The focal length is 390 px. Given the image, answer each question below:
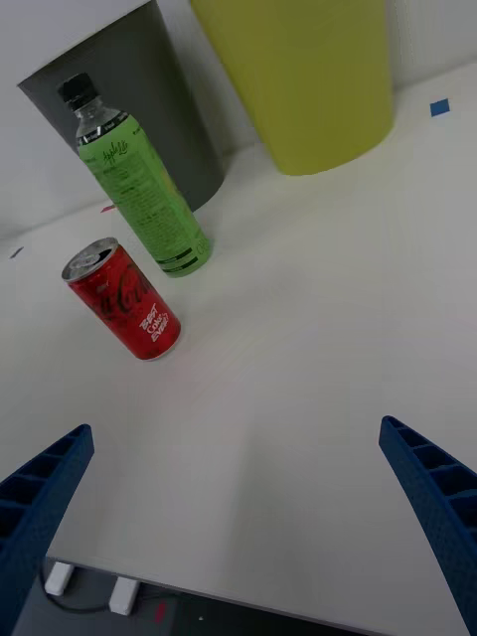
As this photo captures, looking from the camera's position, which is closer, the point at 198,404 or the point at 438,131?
the point at 198,404

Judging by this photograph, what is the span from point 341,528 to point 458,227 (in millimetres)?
241

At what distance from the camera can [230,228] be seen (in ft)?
1.544

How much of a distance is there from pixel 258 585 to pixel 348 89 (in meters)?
0.442

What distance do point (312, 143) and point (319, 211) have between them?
0.306 feet

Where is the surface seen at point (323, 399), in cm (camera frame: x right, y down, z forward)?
(5.6, 5.3, 25.2)

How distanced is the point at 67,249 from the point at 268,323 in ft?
1.639

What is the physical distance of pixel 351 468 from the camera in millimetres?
215

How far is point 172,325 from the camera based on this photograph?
358 millimetres

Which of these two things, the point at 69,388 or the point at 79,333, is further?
the point at 79,333

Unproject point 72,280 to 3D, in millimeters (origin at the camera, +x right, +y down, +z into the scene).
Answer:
(-125, -29, 295)

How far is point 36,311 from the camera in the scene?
0.556m

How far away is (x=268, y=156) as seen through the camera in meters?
0.571

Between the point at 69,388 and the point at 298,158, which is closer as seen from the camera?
the point at 69,388

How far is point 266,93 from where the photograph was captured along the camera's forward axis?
414 millimetres

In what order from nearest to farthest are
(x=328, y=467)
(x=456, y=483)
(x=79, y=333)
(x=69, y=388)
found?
(x=456, y=483) → (x=328, y=467) → (x=69, y=388) → (x=79, y=333)

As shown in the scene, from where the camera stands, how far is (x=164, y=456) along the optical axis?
0.277 m

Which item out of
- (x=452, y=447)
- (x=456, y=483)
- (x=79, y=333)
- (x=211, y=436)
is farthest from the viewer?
(x=79, y=333)

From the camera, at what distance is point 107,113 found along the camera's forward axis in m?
0.346

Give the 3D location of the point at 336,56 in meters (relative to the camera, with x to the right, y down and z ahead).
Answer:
(0.098, -0.260, 0.382)

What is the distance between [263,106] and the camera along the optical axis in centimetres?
43.0

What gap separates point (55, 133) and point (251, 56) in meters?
0.462

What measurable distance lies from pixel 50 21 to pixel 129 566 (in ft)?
2.280
